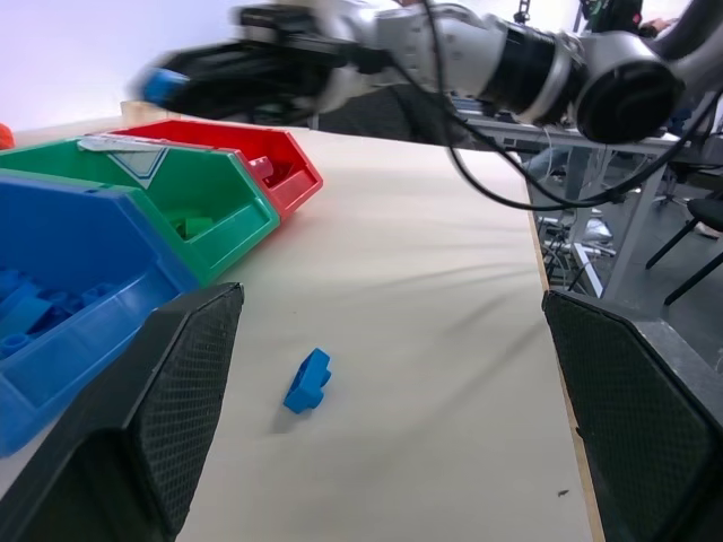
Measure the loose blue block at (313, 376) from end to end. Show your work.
Physical span ≈ 3.6 cm
Endpoints: (296, 412), (326, 352)
Apparent span = √((326 - 296)² + (412 - 352)²) = 67 px
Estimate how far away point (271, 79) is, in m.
0.26
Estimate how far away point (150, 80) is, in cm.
23.3
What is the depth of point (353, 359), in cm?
26.0
